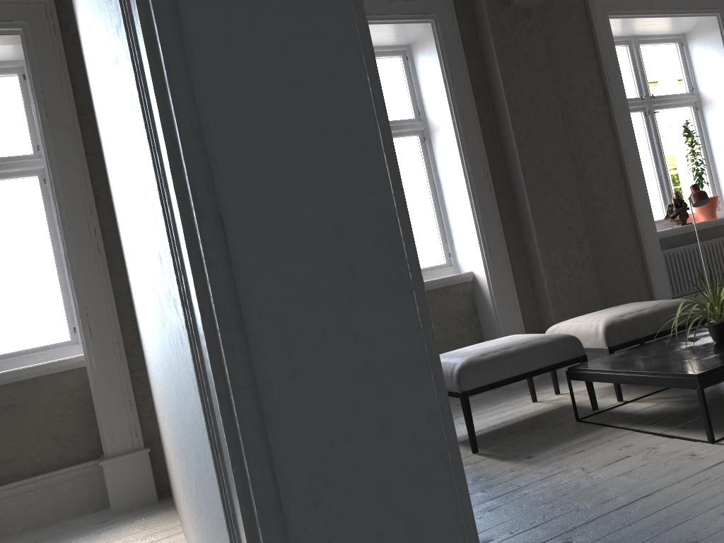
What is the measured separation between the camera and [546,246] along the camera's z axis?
15.0 ft

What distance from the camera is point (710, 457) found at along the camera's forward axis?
245 cm

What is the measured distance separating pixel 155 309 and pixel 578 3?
4781mm

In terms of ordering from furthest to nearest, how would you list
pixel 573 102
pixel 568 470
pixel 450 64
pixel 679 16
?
1. pixel 679 16
2. pixel 573 102
3. pixel 450 64
4. pixel 568 470

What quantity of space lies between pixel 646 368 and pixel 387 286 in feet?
8.66

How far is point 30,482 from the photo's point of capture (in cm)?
349

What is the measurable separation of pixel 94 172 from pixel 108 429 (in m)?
1.47

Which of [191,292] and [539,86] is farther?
[539,86]

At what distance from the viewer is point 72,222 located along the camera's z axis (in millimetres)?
3530

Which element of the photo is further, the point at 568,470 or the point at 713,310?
the point at 713,310

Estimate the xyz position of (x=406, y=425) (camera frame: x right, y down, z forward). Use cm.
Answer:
(2, 15, 60)

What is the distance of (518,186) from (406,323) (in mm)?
4185

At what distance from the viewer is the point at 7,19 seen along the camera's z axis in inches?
138

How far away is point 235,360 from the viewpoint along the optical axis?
22.2 inches

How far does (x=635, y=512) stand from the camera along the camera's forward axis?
210cm

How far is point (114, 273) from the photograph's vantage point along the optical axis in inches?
142

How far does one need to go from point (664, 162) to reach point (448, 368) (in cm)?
381

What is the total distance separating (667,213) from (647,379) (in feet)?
11.1

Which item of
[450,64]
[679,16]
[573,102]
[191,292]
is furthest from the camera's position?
[679,16]

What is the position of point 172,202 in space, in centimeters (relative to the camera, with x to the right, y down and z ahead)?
(-23, -7, 67)

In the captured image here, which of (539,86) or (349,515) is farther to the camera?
(539,86)

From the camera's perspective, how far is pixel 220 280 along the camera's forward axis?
22.3 inches

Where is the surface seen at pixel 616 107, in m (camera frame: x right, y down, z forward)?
(1.90, -1.37, 5.23)
